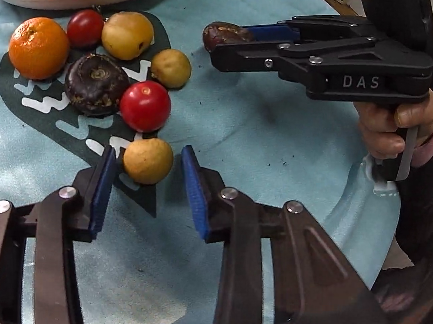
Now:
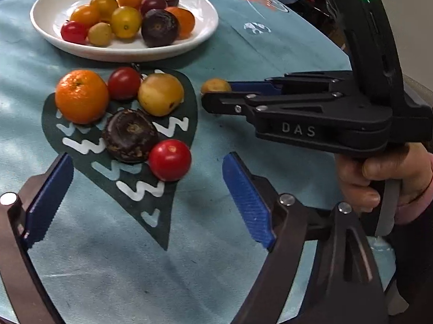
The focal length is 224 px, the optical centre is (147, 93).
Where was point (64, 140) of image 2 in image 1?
[24, 100]
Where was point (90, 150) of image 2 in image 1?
[52, 108]
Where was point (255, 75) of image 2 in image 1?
[232, 14]
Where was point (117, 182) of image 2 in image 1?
[87, 141]
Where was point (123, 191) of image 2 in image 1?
[95, 151]
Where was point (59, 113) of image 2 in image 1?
[16, 72]
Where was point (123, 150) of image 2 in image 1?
[88, 101]
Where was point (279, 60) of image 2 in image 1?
[255, 0]
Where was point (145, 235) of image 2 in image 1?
[127, 201]
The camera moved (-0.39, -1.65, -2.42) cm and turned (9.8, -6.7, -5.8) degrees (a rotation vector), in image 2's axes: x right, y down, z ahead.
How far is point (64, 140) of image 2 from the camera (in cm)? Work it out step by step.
Same point in image 1: (24, 100)
Lens distortion: too large to triangulate
Depth ≈ 17.3 cm
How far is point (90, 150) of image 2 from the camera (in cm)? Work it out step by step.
Same point in image 1: (52, 108)
Lens distortion: too large to triangulate
Depth ≈ 17.0 cm
